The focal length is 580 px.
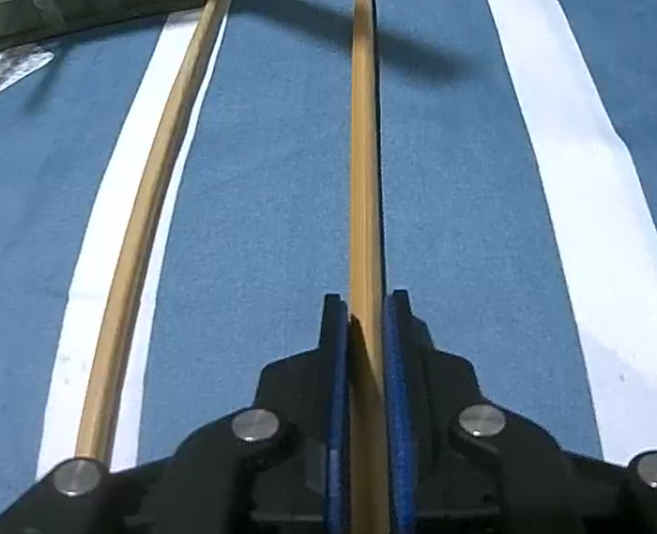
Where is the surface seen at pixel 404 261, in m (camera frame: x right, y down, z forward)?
(0.019, -0.001, 0.144)

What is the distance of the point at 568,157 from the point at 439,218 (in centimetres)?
4.3

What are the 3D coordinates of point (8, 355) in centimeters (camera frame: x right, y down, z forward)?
(-9.1, 2.8, 14.6)

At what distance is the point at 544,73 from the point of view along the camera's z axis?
0.17 meters

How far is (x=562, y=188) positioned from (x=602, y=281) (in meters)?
0.03

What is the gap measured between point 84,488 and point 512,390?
91mm

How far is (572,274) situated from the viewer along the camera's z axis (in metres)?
0.13

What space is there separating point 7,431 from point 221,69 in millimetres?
140

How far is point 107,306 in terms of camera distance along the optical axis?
14.9 cm

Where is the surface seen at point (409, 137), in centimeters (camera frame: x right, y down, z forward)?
(2.4, -3.8, 16.6)

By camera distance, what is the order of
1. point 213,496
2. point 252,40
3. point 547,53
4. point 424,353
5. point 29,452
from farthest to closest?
point 252,40 → point 547,53 → point 29,452 → point 424,353 → point 213,496

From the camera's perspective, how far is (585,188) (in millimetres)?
147

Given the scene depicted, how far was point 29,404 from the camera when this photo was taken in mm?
137

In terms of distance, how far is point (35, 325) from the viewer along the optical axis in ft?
0.49

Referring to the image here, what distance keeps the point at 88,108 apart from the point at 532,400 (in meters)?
0.18

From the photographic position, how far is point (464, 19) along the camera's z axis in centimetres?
19.2

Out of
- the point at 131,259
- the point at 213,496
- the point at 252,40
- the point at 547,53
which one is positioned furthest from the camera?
the point at 252,40

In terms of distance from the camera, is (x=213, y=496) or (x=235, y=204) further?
(x=235, y=204)

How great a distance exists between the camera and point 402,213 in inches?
5.98

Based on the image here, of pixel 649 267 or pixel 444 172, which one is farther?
pixel 444 172

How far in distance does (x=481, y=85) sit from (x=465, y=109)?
0.49 inches

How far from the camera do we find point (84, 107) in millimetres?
198

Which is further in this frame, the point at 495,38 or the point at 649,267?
the point at 495,38
